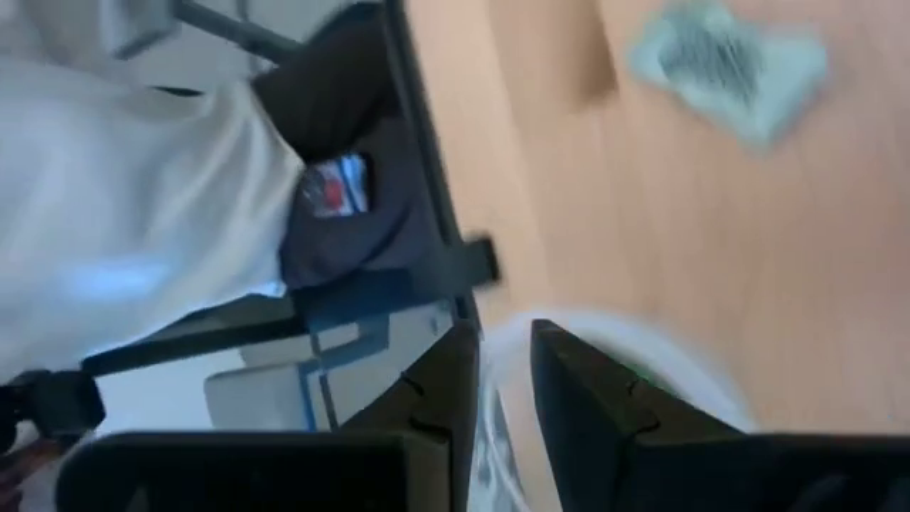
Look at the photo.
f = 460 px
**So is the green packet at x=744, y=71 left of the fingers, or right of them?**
right

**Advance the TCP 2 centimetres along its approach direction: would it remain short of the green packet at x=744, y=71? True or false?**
true

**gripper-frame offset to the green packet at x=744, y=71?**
7.6 centimetres to the right, 6.1 centimetres up and 5.4 centimetres forward

